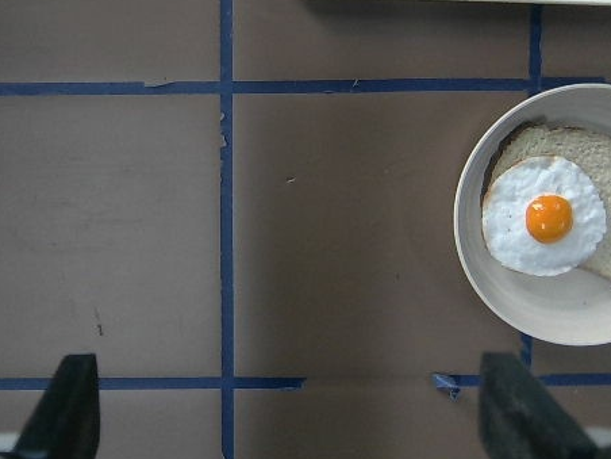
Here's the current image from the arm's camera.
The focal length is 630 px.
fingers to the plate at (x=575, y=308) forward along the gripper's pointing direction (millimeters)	331
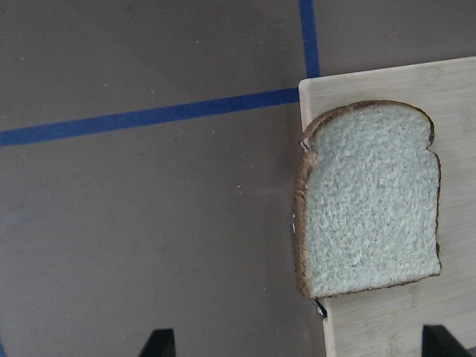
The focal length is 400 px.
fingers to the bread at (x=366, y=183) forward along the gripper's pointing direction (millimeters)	134
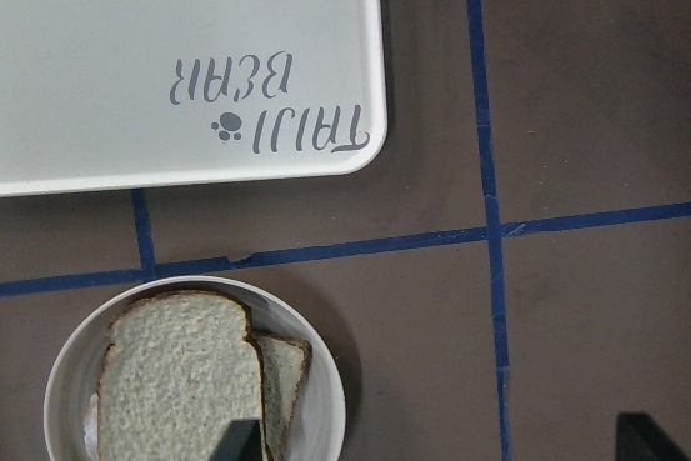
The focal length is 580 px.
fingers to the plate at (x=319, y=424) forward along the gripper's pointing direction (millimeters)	250
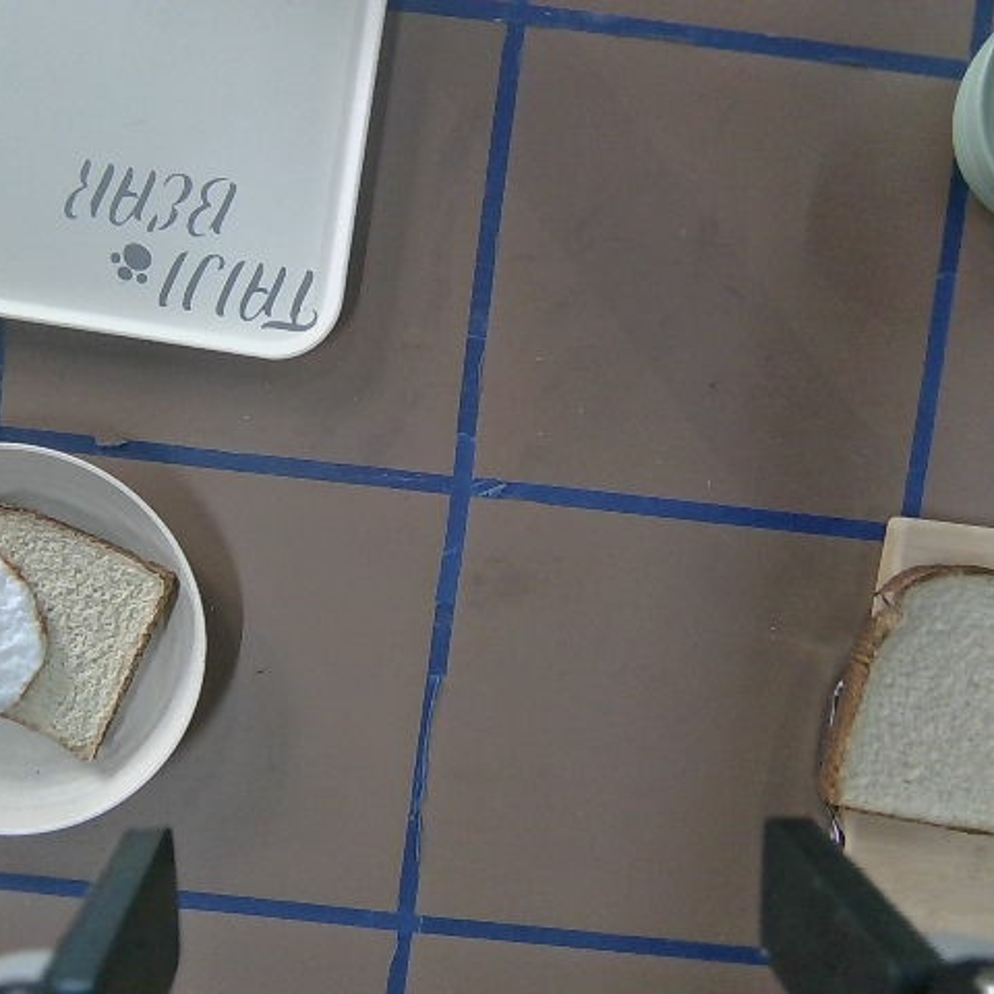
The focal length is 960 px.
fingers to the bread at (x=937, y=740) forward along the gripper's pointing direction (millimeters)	335
